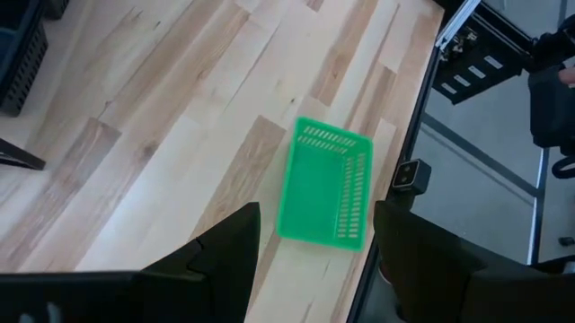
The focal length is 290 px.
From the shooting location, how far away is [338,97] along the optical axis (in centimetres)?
47.1

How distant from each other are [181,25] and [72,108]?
18.1cm

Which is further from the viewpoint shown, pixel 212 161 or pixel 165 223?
pixel 212 161

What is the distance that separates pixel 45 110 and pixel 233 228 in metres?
0.330

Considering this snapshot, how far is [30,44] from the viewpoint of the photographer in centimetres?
26.3

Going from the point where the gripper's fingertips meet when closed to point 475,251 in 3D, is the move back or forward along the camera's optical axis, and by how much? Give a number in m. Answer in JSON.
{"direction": "back", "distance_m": 0.044}

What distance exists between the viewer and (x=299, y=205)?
0.404 metres

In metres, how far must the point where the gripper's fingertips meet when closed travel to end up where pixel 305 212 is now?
0.298

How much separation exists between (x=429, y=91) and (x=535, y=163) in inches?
75.36

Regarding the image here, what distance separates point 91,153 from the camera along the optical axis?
0.335 m

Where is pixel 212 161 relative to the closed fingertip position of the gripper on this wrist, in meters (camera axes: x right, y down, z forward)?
(-0.111, -0.023, 0.269)

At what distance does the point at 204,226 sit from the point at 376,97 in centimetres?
34.8

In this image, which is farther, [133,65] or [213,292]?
[133,65]

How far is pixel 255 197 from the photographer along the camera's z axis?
15.21 inches

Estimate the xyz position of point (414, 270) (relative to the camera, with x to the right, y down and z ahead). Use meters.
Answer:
(0.033, 0.028, 0.077)

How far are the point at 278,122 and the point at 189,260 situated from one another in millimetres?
371

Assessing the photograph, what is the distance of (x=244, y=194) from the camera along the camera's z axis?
1.254ft

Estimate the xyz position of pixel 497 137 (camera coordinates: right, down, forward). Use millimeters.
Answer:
(1311, -171, 1825)

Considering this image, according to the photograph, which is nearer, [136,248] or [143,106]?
[136,248]

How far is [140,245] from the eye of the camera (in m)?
0.329

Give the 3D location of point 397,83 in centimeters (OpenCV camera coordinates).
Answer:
(19.3, -14.6, 52.2)

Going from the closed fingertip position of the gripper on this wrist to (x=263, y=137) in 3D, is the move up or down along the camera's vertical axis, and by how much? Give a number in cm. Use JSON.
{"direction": "up", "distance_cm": 5.7}

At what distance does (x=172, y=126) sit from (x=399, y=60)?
41.7 cm

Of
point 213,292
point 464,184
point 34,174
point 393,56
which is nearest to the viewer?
point 213,292

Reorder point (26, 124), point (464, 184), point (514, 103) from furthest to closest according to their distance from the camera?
point (514, 103), point (464, 184), point (26, 124)

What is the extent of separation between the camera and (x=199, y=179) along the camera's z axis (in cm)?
36.8

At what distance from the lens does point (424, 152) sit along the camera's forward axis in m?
1.573
